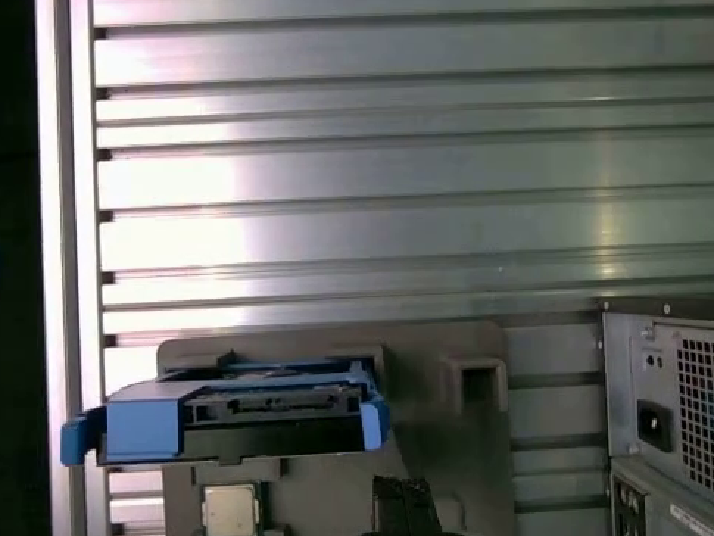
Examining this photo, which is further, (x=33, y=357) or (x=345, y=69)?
(x=33, y=357)

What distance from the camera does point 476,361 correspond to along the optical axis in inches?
12.93

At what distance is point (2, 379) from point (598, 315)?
47.13 inches

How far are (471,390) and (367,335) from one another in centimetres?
7.3

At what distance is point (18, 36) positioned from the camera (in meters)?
1.208

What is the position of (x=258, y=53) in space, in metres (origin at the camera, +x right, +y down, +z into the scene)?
(-0.064, -0.139, 0.379)

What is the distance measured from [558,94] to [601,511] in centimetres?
27.1

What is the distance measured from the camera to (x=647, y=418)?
33.7 centimetres

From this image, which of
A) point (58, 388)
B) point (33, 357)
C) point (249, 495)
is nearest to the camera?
point (249, 495)

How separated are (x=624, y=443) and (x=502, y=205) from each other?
16.7 cm

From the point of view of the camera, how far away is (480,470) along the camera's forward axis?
1.193 ft

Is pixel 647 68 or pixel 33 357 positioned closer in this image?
pixel 647 68

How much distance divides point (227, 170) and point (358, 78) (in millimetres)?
103

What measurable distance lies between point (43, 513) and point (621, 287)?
121.8cm

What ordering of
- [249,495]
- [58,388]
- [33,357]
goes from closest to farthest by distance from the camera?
[249,495], [58,388], [33,357]

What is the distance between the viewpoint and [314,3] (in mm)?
380

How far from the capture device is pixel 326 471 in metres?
0.359

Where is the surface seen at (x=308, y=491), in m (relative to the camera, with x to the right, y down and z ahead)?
(-0.030, 0.138, 0.359)

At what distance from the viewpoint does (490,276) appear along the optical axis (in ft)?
1.227

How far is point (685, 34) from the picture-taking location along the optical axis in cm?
38.1

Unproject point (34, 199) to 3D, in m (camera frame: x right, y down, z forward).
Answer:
(-0.657, -0.140, 1.190)

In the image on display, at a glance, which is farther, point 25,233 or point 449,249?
point 25,233

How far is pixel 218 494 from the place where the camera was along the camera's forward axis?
0.347 meters
